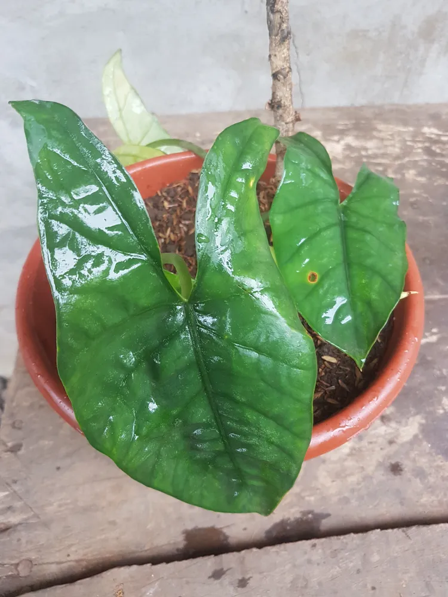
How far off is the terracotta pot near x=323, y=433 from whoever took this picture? ~16.4 inches.
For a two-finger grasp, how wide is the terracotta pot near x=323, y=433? ~10.4 inches.
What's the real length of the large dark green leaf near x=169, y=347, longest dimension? ~8.9 inches.
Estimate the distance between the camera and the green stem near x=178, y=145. ~20.4 inches.
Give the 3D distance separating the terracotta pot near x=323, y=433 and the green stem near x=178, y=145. ~9.6 inches.
